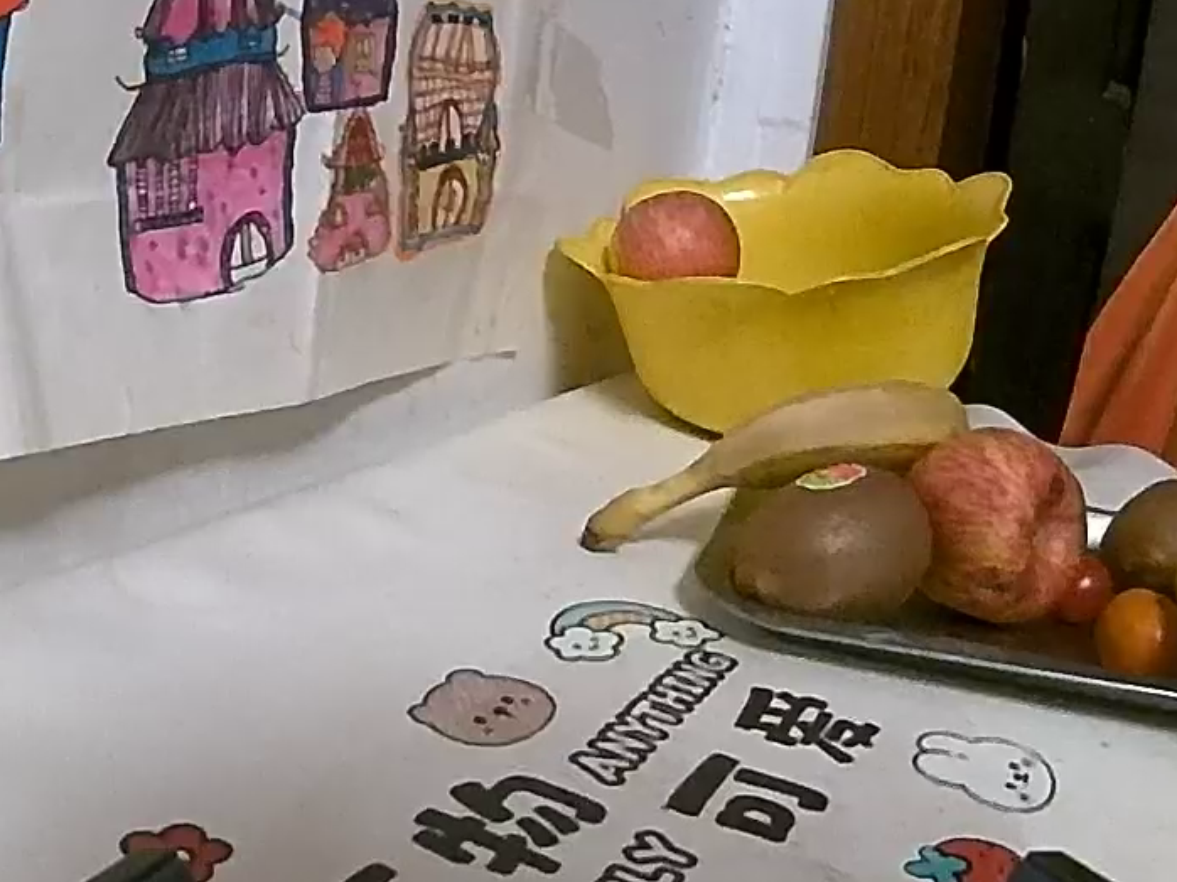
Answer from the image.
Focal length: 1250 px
Copying the photo's arrangement of the brown kiwi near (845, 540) and the small orange near (1145, 633) onto a shelf, which side would the brown kiwi occupy, right or left? left
An arm moving in from the image's left side grabs the first object it reaches horizontally. Which is it, the small orange near (1145, 633) or the brown kiwi? the brown kiwi
If the photo is trimmed a little at a time from the bottom, which of the red apple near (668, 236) or the brown kiwi gets cut off first? the brown kiwi
Towing the brown kiwi and the red apple away from the lens together, is the red apple the trailing one? no
If a second camera were placed far out along the first camera's view direction, facing back at it, which object would it see as closer, the red apple or the brown kiwi? the red apple
